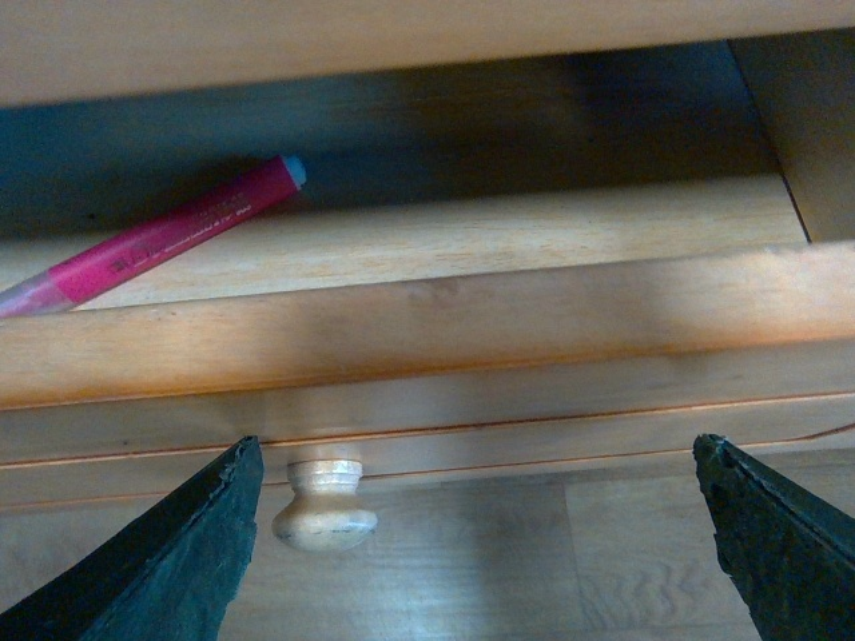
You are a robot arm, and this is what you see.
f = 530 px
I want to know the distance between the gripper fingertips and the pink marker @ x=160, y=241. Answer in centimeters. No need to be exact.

Around 15 centimetres, I'd say.

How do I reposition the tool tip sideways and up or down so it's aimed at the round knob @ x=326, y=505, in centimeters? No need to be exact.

3 centimetres left and 2 centimetres down.

